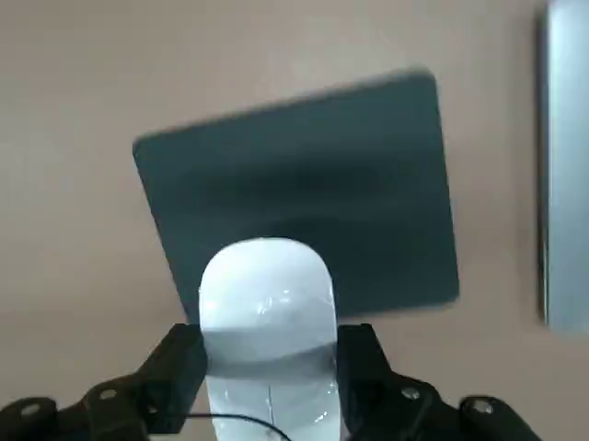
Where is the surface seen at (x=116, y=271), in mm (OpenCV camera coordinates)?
(-141, 37, 277)

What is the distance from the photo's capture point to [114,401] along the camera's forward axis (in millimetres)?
92

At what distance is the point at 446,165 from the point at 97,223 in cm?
25.4

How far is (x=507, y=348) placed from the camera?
263mm

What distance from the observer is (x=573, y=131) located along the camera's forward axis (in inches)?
8.36

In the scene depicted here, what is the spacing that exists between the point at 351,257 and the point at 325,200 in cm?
4.5

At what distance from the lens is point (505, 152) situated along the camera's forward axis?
22.7cm

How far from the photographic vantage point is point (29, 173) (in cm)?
26.2

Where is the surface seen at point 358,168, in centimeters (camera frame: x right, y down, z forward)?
(4.1, -3.7, 23.7)

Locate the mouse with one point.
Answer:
(268,308)

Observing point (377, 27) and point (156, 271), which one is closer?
point (377, 27)

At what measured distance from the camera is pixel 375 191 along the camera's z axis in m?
0.240

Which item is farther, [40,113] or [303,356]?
[40,113]

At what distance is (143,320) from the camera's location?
28.6cm

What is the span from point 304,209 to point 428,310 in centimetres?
11.8

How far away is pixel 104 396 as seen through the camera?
94 mm

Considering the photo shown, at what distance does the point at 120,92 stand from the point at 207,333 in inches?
7.40

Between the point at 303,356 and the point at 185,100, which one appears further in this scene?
the point at 185,100
